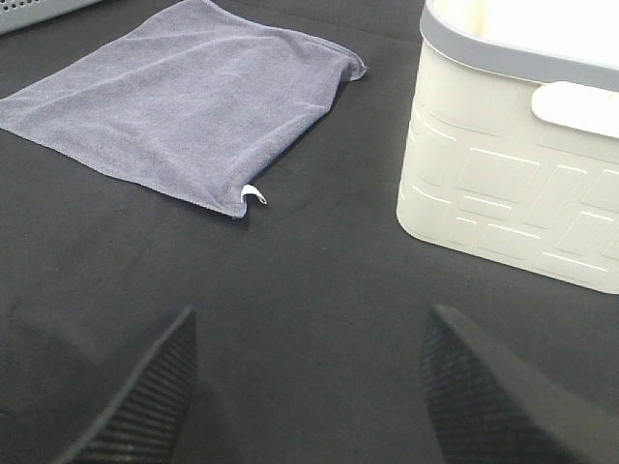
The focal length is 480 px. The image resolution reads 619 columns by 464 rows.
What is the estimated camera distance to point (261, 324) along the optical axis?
39.1 cm

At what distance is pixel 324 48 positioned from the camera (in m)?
0.64

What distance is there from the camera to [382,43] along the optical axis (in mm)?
673

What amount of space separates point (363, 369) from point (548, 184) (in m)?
0.19

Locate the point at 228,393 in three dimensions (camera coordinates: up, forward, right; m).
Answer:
(-0.130, 0.355, -0.059)

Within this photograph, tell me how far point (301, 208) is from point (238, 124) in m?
0.15

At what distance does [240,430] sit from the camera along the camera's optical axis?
0.34 m

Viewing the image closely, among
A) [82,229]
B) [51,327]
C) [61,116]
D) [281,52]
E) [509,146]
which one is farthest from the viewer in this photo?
[281,52]

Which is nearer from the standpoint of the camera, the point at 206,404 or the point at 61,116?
the point at 206,404

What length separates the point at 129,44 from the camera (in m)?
0.65

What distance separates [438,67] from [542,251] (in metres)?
0.19

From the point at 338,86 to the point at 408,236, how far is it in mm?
243

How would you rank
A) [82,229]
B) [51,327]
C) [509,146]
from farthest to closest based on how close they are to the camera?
[82,229] > [51,327] > [509,146]

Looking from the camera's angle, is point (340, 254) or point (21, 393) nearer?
point (21, 393)

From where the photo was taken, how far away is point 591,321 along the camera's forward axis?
0.40 m

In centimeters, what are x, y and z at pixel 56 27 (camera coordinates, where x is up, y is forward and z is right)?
(26.3, 68.4, -35.4)

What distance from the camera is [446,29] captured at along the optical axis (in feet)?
0.97

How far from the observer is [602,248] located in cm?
37.7

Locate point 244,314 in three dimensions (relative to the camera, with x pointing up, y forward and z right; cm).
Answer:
(-8.1, 39.6, -5.4)

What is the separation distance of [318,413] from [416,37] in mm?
539

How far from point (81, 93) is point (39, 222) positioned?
0.626 feet

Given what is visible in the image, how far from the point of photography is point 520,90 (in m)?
0.30

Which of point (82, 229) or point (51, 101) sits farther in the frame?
point (51, 101)
